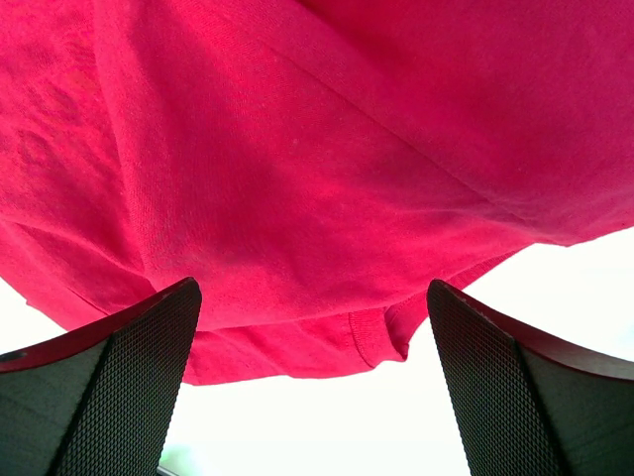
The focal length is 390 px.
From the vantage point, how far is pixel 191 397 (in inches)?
11.59

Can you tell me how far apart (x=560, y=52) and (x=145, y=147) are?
0.476 feet

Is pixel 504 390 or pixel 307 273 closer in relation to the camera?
pixel 504 390

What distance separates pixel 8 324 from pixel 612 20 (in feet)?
1.165

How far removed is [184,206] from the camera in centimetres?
15.8

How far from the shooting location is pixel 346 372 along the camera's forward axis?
24.0 centimetres

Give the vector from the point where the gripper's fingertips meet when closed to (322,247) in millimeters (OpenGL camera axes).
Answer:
(5, 14, -28)

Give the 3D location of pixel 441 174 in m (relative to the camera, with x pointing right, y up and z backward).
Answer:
(0.046, 0.024, -0.146)

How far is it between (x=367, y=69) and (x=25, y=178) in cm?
15.0

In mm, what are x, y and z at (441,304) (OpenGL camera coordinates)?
(42, -23, -133)

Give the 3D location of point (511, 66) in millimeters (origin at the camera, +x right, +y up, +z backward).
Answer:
(64, 57, -128)

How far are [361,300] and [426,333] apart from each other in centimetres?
6.6

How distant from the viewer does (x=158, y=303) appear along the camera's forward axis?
0.368 feet

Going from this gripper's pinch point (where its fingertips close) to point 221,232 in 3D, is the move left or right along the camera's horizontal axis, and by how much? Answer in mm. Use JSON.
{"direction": "left", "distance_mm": 39}

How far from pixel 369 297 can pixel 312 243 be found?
0.134 feet

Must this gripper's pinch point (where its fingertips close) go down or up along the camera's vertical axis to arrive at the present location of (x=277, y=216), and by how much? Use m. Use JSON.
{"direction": "up", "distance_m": 0.027}

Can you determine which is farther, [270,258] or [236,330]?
[236,330]

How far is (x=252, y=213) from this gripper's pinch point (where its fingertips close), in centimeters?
4.2

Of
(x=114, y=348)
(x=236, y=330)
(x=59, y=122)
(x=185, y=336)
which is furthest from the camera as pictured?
(x=236, y=330)

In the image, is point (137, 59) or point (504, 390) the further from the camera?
point (137, 59)

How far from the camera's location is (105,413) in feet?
0.274

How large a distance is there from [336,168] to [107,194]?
0.108 metres

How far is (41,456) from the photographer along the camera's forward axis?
0.222 feet

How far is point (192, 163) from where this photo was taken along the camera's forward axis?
15.2 cm

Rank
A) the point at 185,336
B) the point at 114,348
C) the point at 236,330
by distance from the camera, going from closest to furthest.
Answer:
the point at 114,348
the point at 185,336
the point at 236,330

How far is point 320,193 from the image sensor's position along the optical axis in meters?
0.165

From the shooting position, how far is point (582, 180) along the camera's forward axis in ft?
0.448
